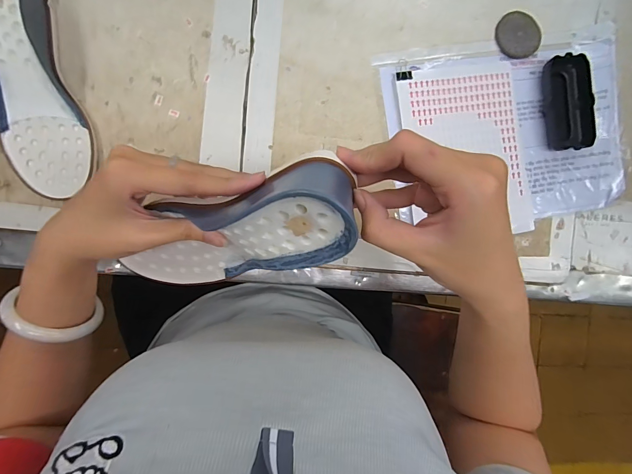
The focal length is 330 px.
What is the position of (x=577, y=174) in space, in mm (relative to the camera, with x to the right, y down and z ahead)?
(335, -80, 428)

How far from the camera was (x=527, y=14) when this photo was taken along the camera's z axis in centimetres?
41.2

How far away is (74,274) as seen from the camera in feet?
0.857

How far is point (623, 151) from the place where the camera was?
0.420 metres

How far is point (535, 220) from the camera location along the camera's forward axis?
423 millimetres

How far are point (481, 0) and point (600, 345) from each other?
147.3 cm

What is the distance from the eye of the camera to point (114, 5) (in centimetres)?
36.9

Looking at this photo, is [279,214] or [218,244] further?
[218,244]

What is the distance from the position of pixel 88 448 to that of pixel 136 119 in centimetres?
32.5

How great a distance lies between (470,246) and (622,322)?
155.4cm

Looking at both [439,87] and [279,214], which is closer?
[279,214]

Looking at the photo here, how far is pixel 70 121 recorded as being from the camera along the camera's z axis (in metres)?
0.361

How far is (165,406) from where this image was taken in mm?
201

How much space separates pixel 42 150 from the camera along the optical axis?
1.186 feet

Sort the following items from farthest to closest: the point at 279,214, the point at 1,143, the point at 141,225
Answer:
the point at 1,143 → the point at 141,225 → the point at 279,214

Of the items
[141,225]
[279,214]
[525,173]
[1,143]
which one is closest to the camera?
[279,214]

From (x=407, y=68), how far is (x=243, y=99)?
19.9 cm

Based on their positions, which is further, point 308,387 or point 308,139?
point 308,139

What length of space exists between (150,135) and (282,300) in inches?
9.97

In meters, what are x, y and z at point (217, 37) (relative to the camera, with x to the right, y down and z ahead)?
(-0.112, -0.228, 0.382)

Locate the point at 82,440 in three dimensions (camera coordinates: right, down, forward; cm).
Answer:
(-13.4, 11.6, 19.1)

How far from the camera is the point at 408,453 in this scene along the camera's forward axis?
20.4cm

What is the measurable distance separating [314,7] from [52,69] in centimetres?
29.1
